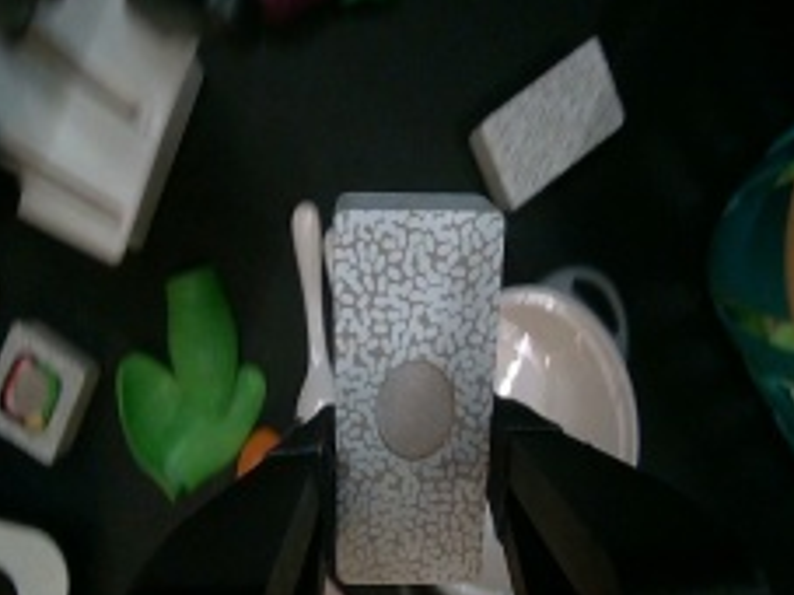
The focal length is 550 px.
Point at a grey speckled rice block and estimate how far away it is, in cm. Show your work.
Location: (407, 421)
Edges: (336, 387), (490, 392)
Span in the image = √((490 - 336)² + (392 - 387)²) = 154 px
Actual span ≈ 3.4 cm
Depth = focal length × actual span / span in the image = 550 × 3.4 / 154 = 12.1 cm
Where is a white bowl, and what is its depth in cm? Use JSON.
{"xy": [578, 369], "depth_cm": 28.6}
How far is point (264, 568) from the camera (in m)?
0.077
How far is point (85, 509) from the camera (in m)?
0.293
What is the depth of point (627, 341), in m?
0.311
